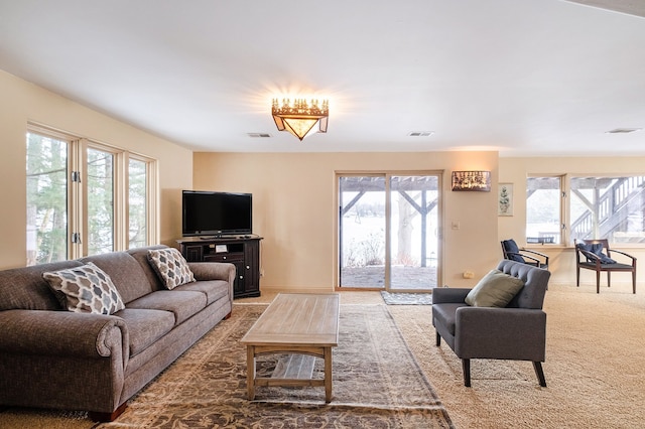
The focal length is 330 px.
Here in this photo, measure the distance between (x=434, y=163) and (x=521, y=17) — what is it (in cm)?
391

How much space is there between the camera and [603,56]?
219 cm

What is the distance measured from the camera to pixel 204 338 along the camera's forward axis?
11.1ft

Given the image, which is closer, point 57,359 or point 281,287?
point 57,359

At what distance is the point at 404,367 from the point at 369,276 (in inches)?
118

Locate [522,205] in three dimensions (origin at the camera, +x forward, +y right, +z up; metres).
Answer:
(6.21, 3.75, 0.16)

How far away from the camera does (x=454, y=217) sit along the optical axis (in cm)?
552

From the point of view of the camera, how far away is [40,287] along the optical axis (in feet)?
7.73

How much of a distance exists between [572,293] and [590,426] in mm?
4138

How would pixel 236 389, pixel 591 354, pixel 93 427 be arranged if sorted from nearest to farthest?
pixel 93 427 < pixel 236 389 < pixel 591 354

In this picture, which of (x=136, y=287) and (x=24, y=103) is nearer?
(x=24, y=103)

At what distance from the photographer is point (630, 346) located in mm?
3277

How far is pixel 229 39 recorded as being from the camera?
6.56 feet

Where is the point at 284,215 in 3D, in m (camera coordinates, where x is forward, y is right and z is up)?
(5.68, -0.65, -0.01)

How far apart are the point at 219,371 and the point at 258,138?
304cm

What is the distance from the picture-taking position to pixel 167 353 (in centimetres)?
268

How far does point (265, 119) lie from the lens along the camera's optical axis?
3703 mm

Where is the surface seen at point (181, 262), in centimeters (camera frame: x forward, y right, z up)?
(387, -164, -56)

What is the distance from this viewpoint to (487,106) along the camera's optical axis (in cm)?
323

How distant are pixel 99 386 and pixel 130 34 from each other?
6.94ft

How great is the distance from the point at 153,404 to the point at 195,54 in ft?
7.77

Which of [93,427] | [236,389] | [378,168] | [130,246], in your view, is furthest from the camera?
[378,168]

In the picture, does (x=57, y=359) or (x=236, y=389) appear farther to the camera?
(x=236, y=389)
